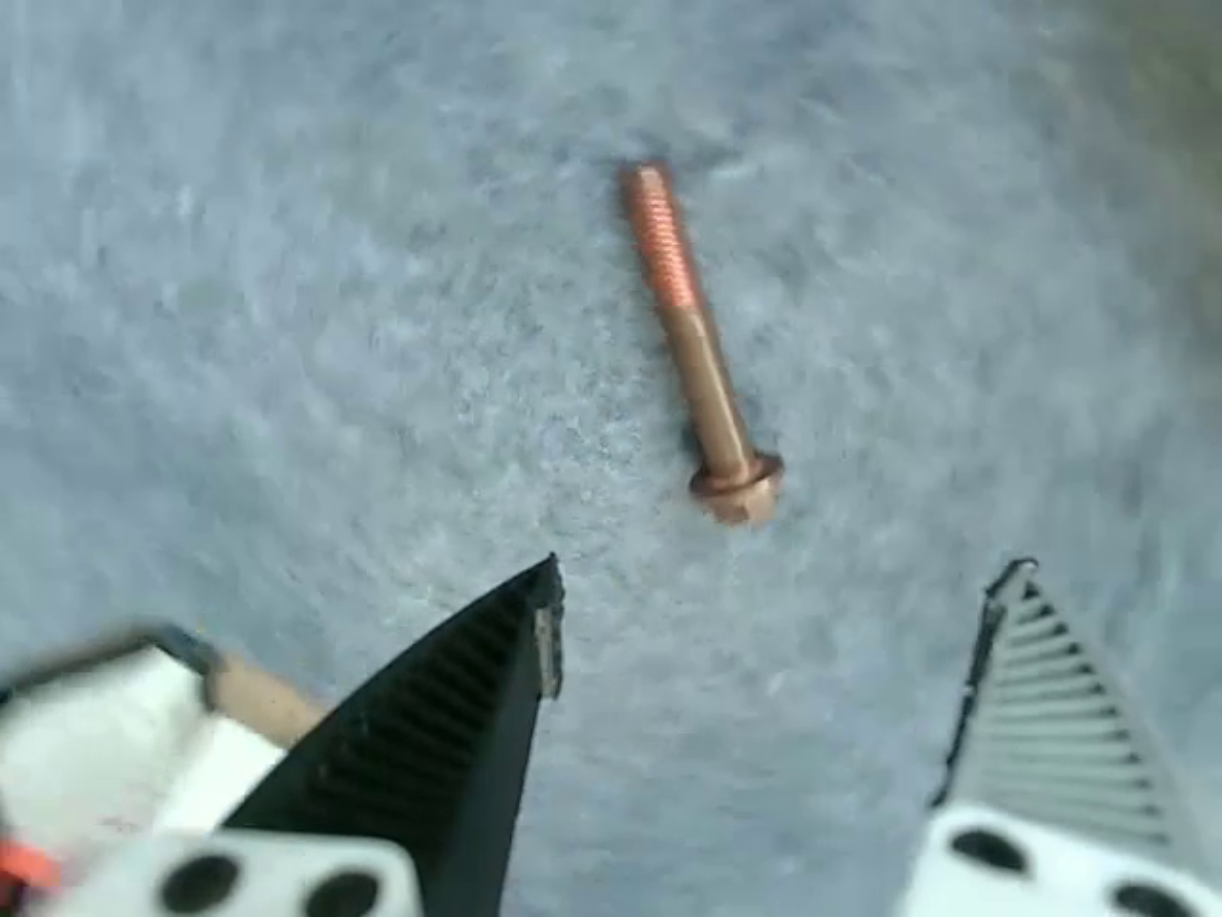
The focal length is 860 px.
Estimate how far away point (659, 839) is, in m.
0.243
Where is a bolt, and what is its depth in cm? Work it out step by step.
Pixel: (695, 342)
Edges: (659, 162), (748, 522)
Span in pixels = √((748 - 659)² + (522 - 162)²) = 371 px
Actual span ≈ 7.9 cm
Depth = focal length · actual span / span in pixels = 860 · 7.9 / 371 = 18.3 cm
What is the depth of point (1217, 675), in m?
0.203
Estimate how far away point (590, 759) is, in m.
0.232
